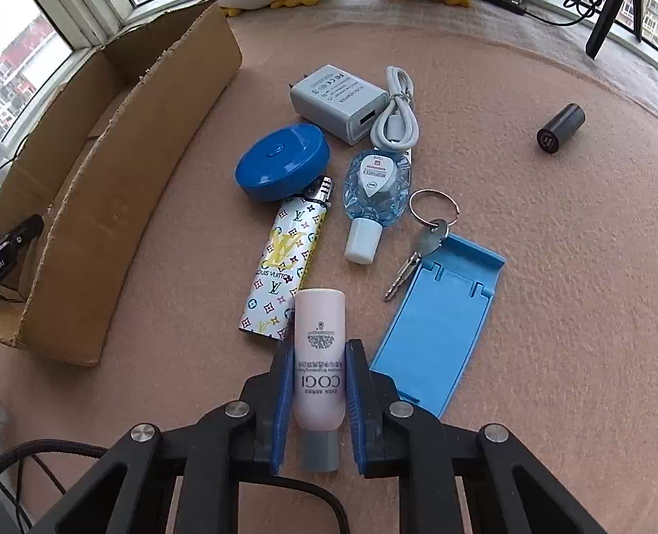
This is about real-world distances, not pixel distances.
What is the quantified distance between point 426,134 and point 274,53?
0.153 m

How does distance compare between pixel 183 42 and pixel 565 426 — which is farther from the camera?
pixel 183 42

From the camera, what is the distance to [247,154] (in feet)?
0.514

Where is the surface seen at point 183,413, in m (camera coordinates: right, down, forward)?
(-0.069, 0.070, 0.126)

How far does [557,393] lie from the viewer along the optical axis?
0.104 meters

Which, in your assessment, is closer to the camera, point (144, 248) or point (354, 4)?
point (144, 248)

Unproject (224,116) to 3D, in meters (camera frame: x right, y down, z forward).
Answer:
(-0.072, -0.106, 0.191)

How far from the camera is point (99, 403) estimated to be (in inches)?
5.24

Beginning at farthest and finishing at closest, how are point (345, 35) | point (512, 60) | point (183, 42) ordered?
point (345, 35) > point (512, 60) > point (183, 42)

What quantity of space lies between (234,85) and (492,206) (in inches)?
7.87

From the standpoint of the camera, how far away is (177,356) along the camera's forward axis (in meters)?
0.137

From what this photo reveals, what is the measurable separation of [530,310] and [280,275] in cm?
11.4

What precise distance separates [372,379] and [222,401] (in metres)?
0.075

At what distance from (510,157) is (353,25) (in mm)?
187

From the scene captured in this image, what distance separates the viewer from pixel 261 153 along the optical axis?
151mm

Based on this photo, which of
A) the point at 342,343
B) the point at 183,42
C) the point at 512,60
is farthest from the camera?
the point at 512,60

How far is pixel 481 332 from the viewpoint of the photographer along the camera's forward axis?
0.396ft

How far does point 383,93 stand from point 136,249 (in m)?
0.167

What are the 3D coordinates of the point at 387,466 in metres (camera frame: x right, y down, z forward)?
(0.014, 0.047, 0.062)

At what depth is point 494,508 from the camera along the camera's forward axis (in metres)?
0.043

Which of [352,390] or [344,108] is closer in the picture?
[352,390]

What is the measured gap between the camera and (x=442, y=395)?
4.39 inches

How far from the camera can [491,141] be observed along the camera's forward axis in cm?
15.3
